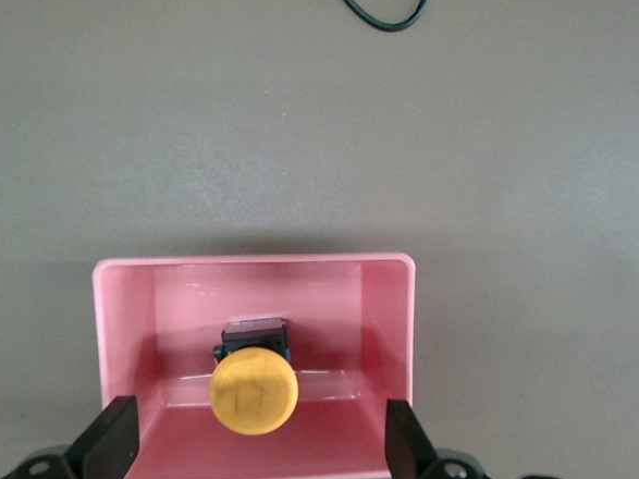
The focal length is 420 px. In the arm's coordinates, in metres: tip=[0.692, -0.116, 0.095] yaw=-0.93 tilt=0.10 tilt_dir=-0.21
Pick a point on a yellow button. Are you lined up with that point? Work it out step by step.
Yellow button: at (255, 389)
Where the gripper would land: (264, 391)
Gap right in the picture ≈ -0.004 m
Gap up in the picture ≈ 0.001 m
Picture right, in the arm's axes = (cos(yaw), sin(yaw)) = (cos(-0.93), sin(-0.93)) = (0.598, -0.802)
Picture up, in the arm's axes = (-sin(yaw), cos(yaw)) = (0.802, 0.598)
Move = gap right · picture right + gap up · picture up = -0.004 · (0.598, -0.802) + 0.001 · (0.802, 0.598) = (-0.002, 0.004) m
Goal = tip + move = (0.692, -0.116) + (-0.002, 0.004) = (0.690, -0.112) m
Length of the move = √((-0.002)² + 0.004²) = 0.004 m
Lined up (within 0.02 m)? 0.004 < 0.02, so yes
